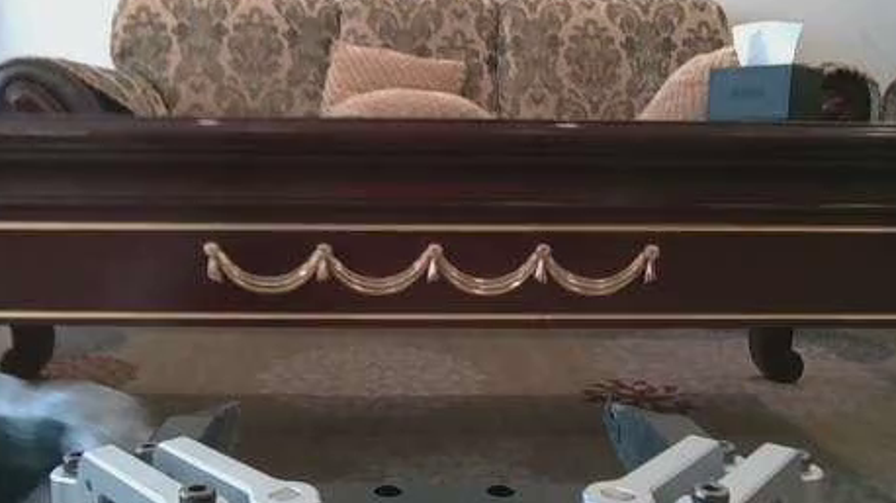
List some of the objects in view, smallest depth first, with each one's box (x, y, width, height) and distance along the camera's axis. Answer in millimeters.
- teal tissue box: [706, 65, 118, 56], 1076 mm
- beige striped pillow: [323, 88, 172, 31], 2036 mm
- beige striped pillow: [638, 47, 101, 74], 2221 mm
- beige striped pillow: [323, 43, 143, 69], 2470 mm

